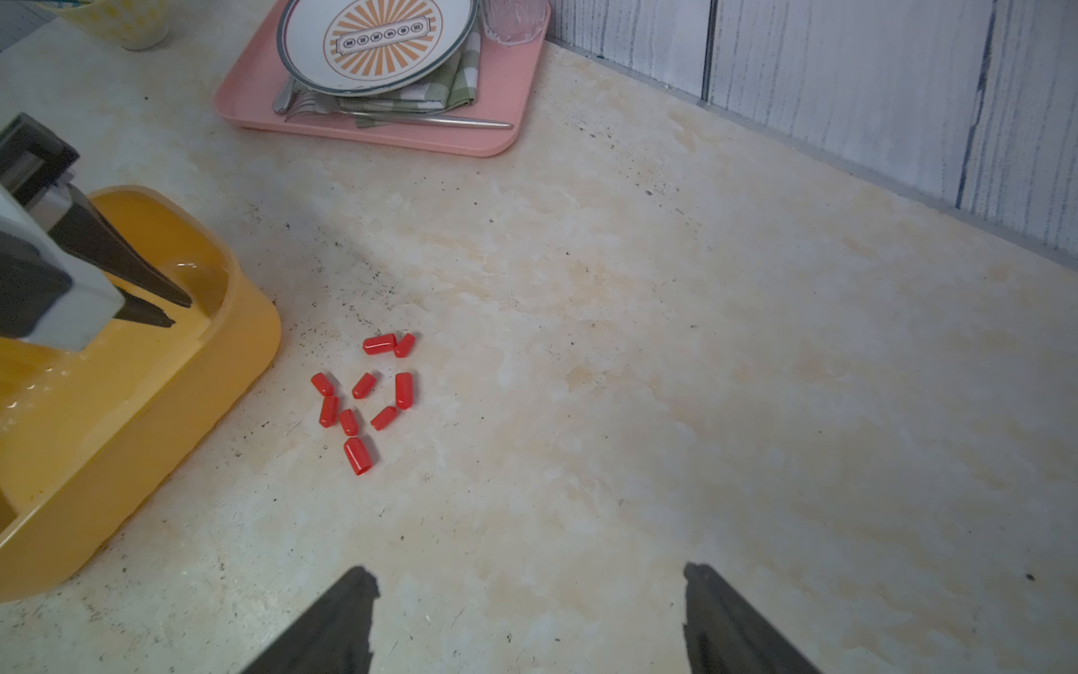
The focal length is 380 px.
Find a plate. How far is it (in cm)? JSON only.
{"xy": [353, 48], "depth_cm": 37.2}
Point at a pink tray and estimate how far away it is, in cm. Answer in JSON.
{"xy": [256, 78], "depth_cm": 38.6}
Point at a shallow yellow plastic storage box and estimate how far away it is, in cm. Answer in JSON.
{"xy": [110, 450], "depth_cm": 20.7}
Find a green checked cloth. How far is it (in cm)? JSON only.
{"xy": [447, 90], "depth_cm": 35.1}
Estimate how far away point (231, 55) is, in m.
0.41
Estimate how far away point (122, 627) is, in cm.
22.8
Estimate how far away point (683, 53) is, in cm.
36.2
